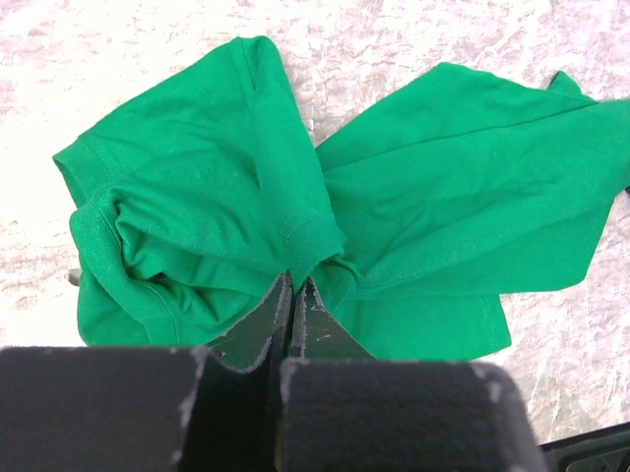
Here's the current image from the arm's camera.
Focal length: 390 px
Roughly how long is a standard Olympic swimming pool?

50 metres

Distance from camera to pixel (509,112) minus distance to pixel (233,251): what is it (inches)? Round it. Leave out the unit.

4

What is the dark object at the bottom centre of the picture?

A black gripper

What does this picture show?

A robot or hand-held gripper reaches toward a crumpled green piece of fabric lying on a pale, mottled surface.

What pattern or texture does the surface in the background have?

Pale and mottled, with a rough look

